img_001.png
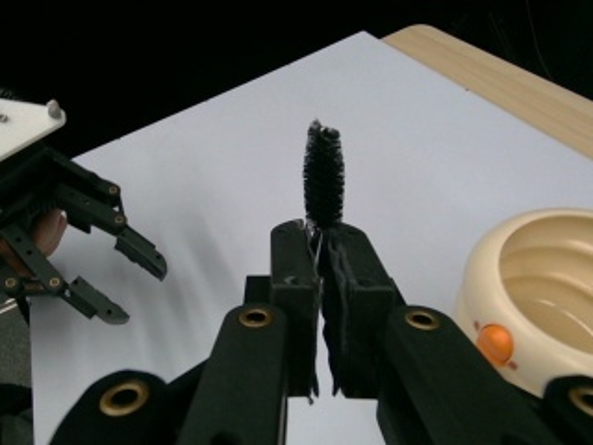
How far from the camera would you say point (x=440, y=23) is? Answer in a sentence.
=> Point (x=440, y=23) appears at a camera distance of 1332 mm.
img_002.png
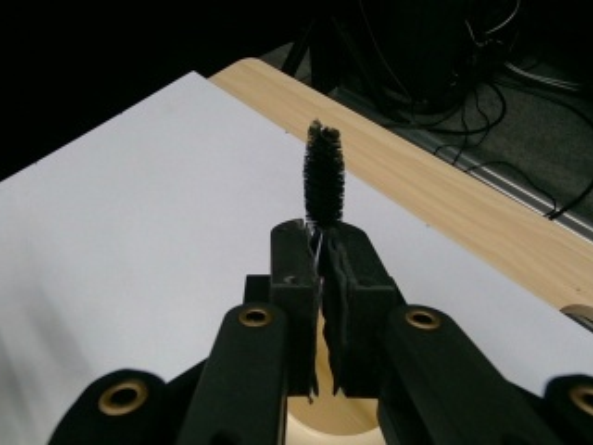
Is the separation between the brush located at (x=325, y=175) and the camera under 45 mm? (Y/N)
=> N.
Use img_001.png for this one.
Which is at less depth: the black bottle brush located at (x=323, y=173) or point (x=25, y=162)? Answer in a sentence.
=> For the black bottle brush located at (x=323, y=173) versus point (x=25, y=162), closer to the camera is the black bottle brush located at (x=323, y=173).
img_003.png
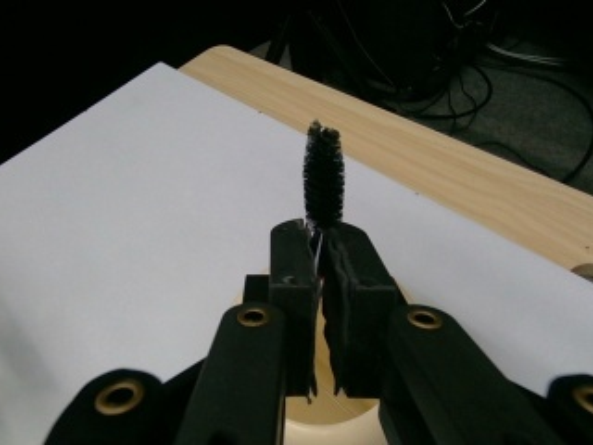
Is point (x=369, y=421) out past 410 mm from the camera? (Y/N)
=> N.
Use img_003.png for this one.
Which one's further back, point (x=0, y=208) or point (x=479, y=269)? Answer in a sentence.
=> Of the pair point (x=0, y=208) and point (x=479, y=269), the one farther out is point (x=0, y=208).
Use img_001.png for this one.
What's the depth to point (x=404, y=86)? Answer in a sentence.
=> Seen from the camera, point (x=404, y=86) lies at a depth of 473 mm.
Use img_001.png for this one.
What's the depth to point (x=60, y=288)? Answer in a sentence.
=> The distance from the camera to point (x=60, y=288) is 231 mm.
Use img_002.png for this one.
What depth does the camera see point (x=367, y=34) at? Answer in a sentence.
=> Seen from the camera, point (x=367, y=34) lies at a depth of 1352 mm.
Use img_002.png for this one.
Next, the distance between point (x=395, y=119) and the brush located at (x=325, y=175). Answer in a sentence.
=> The distance of point (x=395, y=119) from the brush located at (x=325, y=175) is about 1512 mm.
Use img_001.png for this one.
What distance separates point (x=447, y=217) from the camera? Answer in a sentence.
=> From where the picture was taken, point (x=447, y=217) is about 344 mm away.
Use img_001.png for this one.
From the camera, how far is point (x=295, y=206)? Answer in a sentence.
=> Point (x=295, y=206) has a depth from the camera of 383 mm.
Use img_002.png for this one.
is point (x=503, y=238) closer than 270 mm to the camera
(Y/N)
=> N.
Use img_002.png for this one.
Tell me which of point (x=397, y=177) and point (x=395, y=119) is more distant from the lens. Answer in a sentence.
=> Seen from the camera, of point (x=397, y=177) and point (x=395, y=119) the further one is point (x=395, y=119).
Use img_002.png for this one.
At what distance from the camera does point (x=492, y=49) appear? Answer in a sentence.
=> The picture puts point (x=492, y=49) at a depth of 1495 mm.
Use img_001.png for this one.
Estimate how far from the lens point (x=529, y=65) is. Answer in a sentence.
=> The z-distance from the camera to point (x=529, y=65) is 1303 mm.
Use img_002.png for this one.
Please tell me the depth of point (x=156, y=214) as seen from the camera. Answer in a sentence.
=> The distance from the camera to point (x=156, y=214) is 423 mm.
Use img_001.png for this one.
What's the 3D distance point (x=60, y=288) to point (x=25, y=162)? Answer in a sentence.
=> From point (x=60, y=288) to point (x=25, y=162) it is 84 mm.
